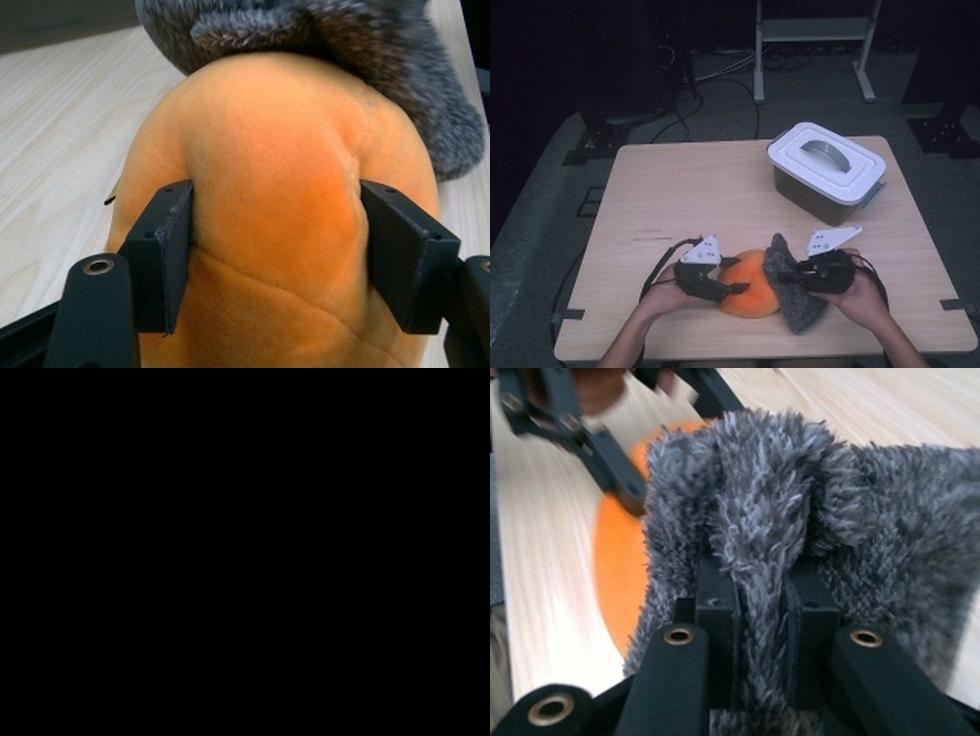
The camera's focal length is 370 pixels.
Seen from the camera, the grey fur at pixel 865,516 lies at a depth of 8.4 centimetres.
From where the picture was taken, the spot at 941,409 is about 28.5 centimetres away.
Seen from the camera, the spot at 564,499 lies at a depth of 27.1 centimetres.
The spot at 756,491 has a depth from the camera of 7.6 centimetres.
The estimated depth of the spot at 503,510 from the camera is 27.3 centimetres.
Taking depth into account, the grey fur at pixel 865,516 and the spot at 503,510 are 28.1 centimetres apart.
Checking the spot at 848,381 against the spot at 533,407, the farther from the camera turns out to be the spot at 848,381.
